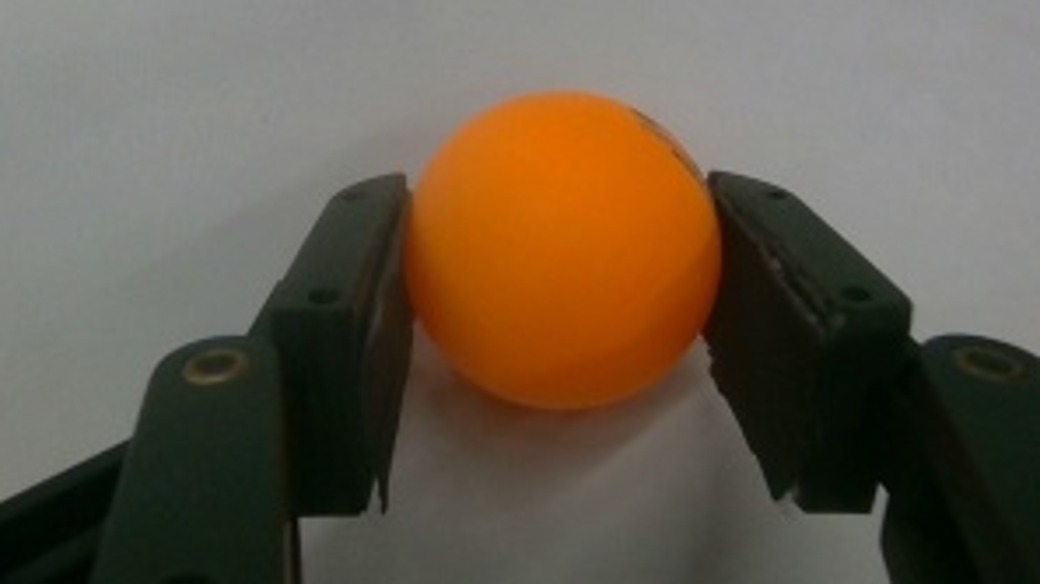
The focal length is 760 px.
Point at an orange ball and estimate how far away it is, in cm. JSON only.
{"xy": [562, 232], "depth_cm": 7.1}
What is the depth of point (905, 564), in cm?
6.6
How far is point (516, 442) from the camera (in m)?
0.108
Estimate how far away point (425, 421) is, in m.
0.108
